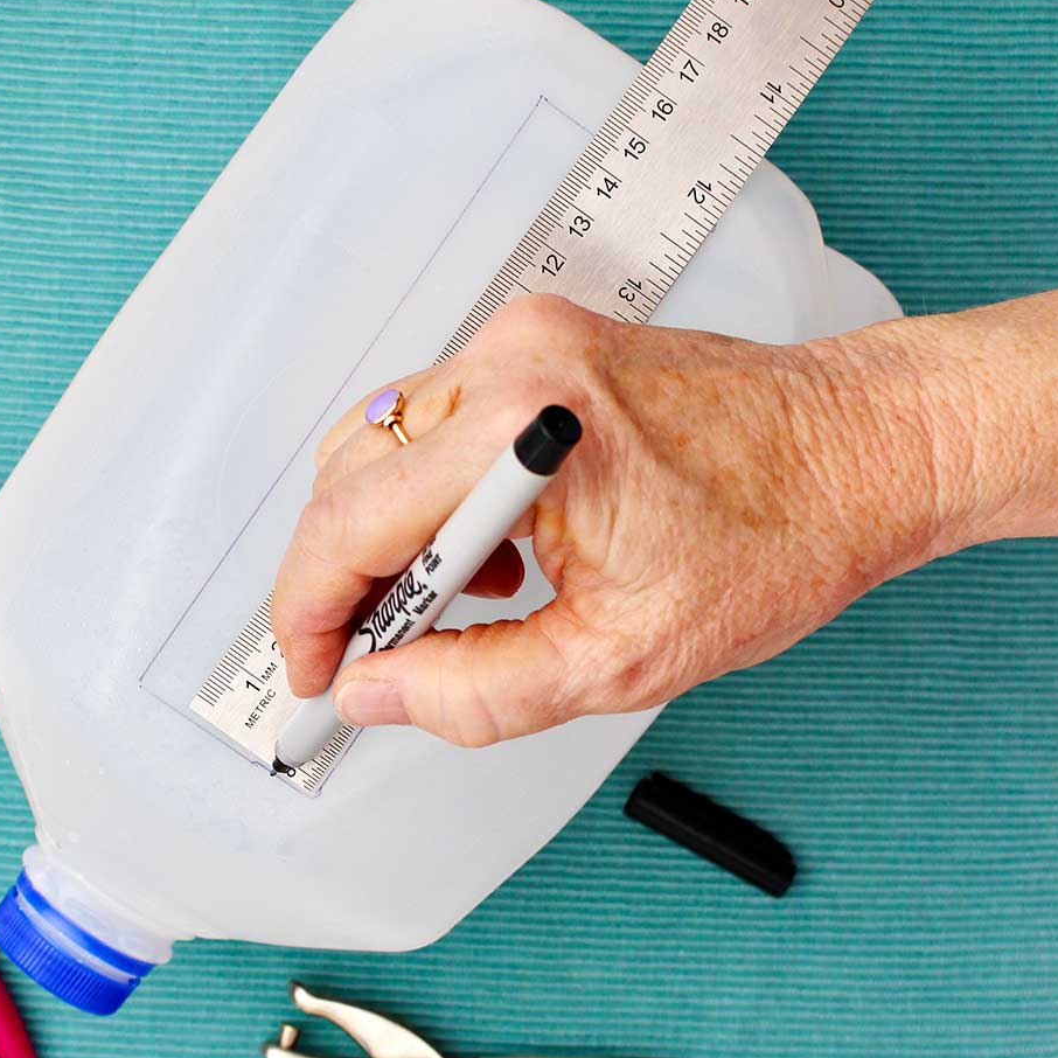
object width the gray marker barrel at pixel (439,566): 0.010 m
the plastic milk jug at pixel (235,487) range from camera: 0.467 m
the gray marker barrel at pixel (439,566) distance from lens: 0.372 m
